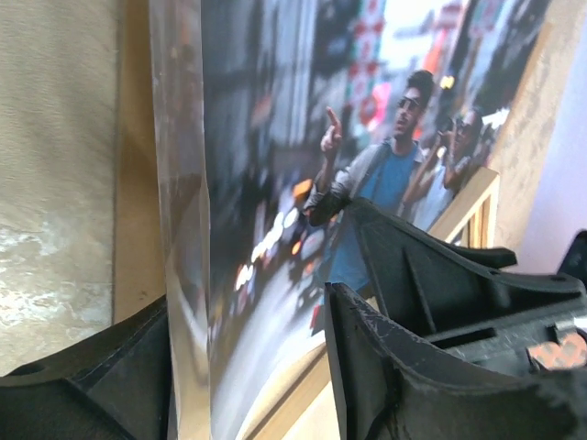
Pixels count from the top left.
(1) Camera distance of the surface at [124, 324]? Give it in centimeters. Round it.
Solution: 10 cm.
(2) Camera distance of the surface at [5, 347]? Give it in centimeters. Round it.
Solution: 16 cm.
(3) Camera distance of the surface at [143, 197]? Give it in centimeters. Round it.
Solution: 17 cm.
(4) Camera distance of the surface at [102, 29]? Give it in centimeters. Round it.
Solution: 13 cm.
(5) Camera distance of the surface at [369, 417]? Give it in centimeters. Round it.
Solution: 9 cm.
